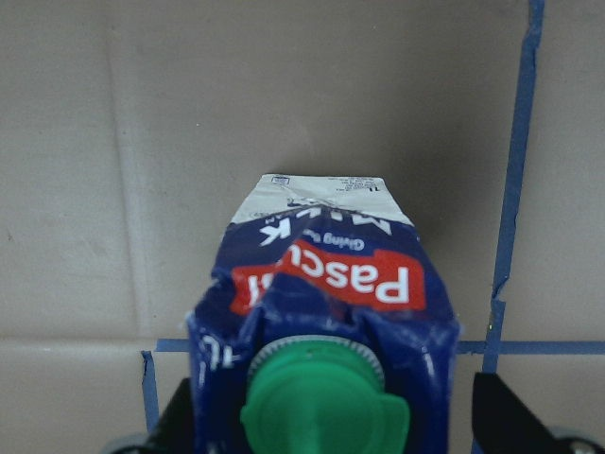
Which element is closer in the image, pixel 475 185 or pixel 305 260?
pixel 305 260

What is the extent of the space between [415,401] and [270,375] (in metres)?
0.033

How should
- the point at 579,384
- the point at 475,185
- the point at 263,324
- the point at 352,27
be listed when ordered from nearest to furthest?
the point at 263,324, the point at 352,27, the point at 475,185, the point at 579,384

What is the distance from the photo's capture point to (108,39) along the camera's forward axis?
25.0 cm

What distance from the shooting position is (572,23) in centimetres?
24.3

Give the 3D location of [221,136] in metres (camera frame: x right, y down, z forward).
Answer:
(-0.052, -0.053, 0.264)

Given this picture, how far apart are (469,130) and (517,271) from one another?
0.098 metres

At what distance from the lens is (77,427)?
32.2 centimetres

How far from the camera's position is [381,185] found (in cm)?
24.8

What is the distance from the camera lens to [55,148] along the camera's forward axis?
26.7 cm

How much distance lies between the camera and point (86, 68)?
254 millimetres

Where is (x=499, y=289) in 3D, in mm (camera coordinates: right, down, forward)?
(126, 43, 287)

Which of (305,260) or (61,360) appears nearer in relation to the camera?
(305,260)

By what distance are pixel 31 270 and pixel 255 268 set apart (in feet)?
0.783

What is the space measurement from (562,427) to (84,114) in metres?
0.388

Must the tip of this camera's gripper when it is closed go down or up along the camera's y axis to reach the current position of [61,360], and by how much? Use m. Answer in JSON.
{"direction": "down", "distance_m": 0.037}

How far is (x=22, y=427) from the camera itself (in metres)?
0.323

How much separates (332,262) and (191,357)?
0.043 meters

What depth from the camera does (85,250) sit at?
285 millimetres

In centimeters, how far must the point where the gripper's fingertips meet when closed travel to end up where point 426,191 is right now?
15.1

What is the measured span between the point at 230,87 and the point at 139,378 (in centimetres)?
21.1

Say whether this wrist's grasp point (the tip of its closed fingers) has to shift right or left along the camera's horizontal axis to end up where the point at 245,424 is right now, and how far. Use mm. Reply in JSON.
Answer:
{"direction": "left", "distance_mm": 24}

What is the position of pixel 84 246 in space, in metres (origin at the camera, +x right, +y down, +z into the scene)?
(-0.146, 0.015, 0.284)

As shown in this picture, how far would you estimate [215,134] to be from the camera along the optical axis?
264 mm

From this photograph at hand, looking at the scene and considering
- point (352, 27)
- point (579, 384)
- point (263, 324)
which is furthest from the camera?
point (579, 384)

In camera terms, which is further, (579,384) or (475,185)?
(579,384)

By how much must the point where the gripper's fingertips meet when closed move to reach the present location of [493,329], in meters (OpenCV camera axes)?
(0.115, 0.011, 0.135)
